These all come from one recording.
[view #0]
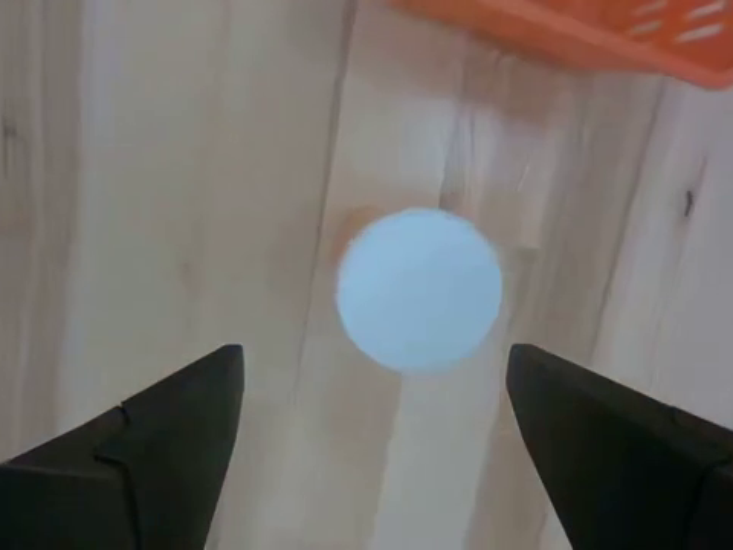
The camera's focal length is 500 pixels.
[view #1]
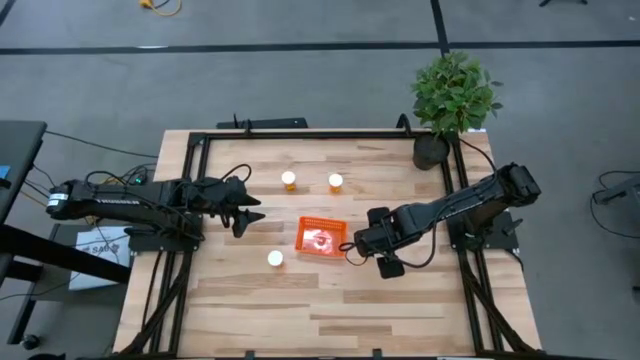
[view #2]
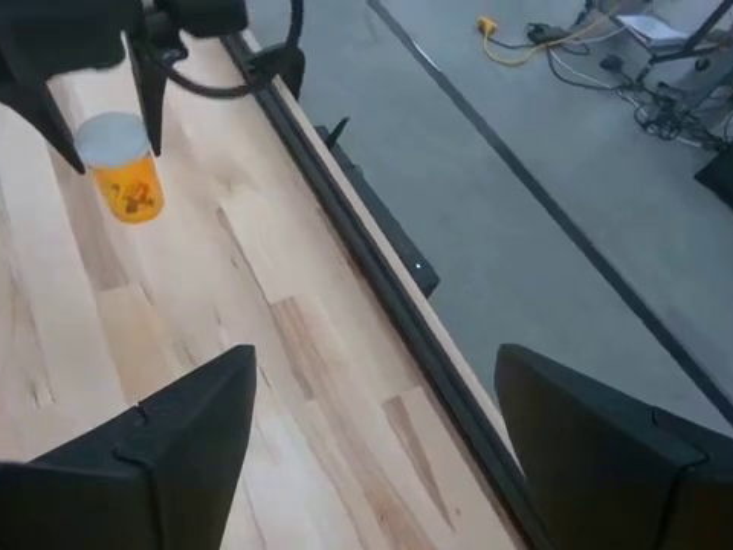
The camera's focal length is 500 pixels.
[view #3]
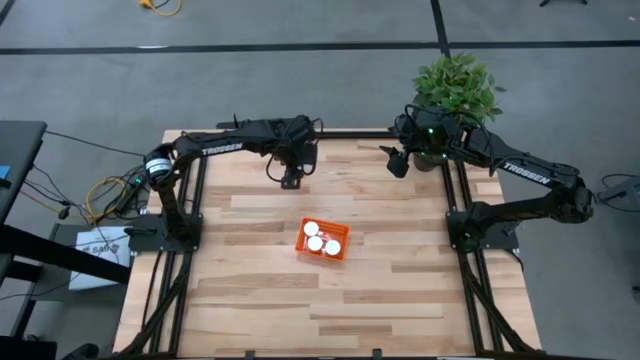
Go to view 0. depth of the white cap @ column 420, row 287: 0.13 meters
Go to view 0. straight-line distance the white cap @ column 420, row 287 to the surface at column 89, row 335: 0.14 meters
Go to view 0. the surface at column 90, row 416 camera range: 0.20 meters
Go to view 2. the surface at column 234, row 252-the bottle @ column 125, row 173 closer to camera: The bottle @ column 125, row 173
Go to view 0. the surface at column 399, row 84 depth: 0.19 meters
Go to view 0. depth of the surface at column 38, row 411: 0.19 meters
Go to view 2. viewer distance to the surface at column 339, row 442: 0.38 meters
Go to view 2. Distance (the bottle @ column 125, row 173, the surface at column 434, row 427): 0.30 meters
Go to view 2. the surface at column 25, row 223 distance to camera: 0.40 meters
